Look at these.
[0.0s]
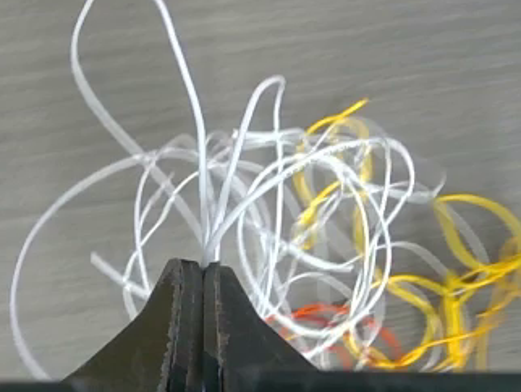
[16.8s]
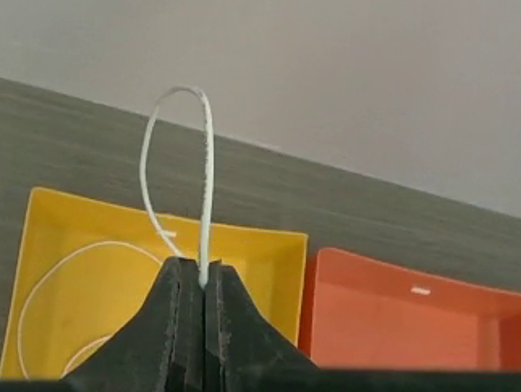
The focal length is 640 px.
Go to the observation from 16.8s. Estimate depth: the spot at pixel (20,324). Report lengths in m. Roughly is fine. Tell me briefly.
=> About 0.41 m.
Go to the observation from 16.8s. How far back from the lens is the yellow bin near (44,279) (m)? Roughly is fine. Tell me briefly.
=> It's about 0.42 m away.
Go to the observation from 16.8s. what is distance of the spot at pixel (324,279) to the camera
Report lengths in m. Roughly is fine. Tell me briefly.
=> The depth is 0.48 m.
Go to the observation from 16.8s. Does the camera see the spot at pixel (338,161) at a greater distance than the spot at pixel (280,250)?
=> Yes.
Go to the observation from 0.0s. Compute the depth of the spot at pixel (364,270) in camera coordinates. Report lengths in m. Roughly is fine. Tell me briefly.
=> It's roughly 0.42 m from the lens.
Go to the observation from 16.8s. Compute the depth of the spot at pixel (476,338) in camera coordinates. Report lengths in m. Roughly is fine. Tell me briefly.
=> Somewhere near 0.52 m.
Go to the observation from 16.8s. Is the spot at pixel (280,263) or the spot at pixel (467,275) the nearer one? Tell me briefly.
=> The spot at pixel (280,263) is closest.
